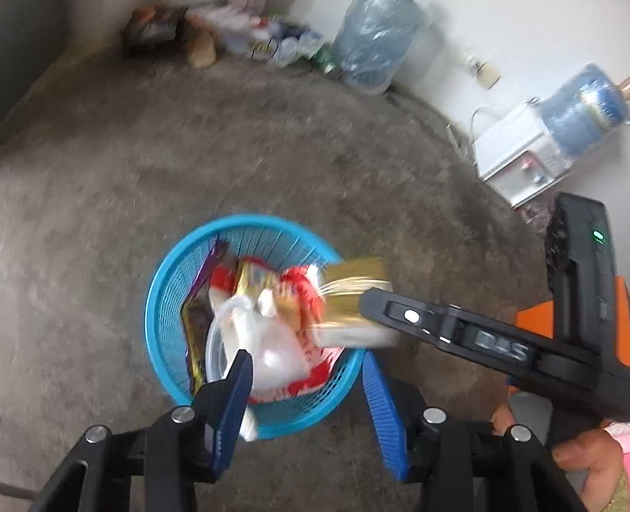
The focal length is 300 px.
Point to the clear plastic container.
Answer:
(214, 349)

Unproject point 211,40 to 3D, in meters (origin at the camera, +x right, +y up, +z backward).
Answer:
(-0.305, 0.678, -0.713)

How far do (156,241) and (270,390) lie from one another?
36.4 cm

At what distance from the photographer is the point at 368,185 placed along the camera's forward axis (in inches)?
29.47

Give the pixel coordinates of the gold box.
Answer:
(353, 280)

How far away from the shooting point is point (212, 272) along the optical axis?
0.328 m

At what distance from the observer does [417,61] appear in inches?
38.04

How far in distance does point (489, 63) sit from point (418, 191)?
683mm

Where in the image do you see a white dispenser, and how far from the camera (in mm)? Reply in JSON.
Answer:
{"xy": [529, 153], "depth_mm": 849}

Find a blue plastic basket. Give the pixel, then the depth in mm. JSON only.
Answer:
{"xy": [168, 300], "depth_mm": 300}

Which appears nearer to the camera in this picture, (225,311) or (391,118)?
(225,311)

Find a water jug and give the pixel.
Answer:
[377,41]

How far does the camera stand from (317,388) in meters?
0.324

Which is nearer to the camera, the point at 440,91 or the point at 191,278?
the point at 191,278

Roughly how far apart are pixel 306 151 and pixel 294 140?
40mm

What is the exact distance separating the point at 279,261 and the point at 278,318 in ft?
0.306

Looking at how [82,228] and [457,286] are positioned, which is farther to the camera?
[457,286]

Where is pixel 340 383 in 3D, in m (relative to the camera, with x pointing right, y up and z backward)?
(0.030, -0.143, -0.317)

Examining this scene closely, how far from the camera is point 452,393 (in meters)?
0.617

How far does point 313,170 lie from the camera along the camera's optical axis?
700 mm

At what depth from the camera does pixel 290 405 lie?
30.9 cm

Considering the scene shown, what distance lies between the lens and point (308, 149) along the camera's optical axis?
2.371 ft
